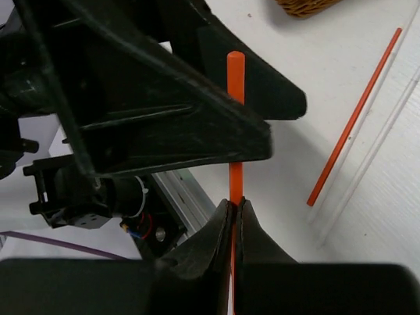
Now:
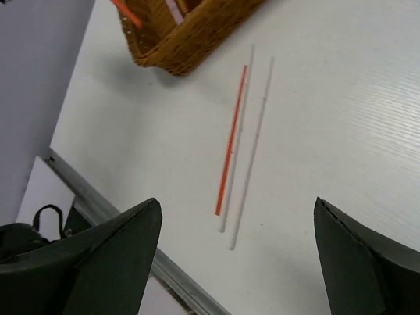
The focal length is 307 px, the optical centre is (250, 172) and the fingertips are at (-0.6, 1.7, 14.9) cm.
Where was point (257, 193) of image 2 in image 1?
[370, 196]
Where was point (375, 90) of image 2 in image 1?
out of view
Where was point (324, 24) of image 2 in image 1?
out of view
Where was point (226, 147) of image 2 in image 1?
[341, 129]
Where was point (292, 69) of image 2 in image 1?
out of view
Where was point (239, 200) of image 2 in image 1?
[343, 196]
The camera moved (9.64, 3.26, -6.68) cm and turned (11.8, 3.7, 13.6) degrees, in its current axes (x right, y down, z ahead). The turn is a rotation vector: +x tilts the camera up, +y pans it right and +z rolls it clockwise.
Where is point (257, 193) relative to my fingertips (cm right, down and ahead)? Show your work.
Match in image 1: (370, 196)
Lens distortion: small
With the camera's turn undone = (370, 196) rotated by (-11.8, -3.7, -13.6) degrees = (361, 232)
Parallax in x = 361 - 257 = 104 px
Pixels from centre = 361 - 250 = 111 px
Depth = (focal length * move right - pixels from centre * move ahead) / parallax = (307 * 9.64 - 111 * (-6.68)) / 104 = (2959.48 - (-741.48)) / 104 = 3700.96 / 104 = 35.6 cm
Right of the camera = (x - centre x) * depth / focal length = (257 - 250) * 35.6 / 307 = 0.8 cm
Down from the camera = (y - centre y) * depth / focal length = (193 - 172) * 35.6 / 307 = 2.4 cm
From the fingertips = (right, down, depth) - fingertips = (0.8, 2.4, 35.6) - (-0.6, 1.7, 14.9) = (1.4, 0.7, 20.7) cm
Between the fingers? no
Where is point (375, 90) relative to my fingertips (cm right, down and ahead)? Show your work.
Match in image 1: out of view, so can't triangulate
Depth ~ 29.4 cm
Right of the camera ~ 12.2 cm
Down from the camera ~ -8.0 cm
From the fingertips = (right, down, depth) - fingertips = (12.2, -8.0, 29.4) - (-0.6, 1.7, 14.9) = (12.8, -9.7, 14.5) cm
Between the fingers? no
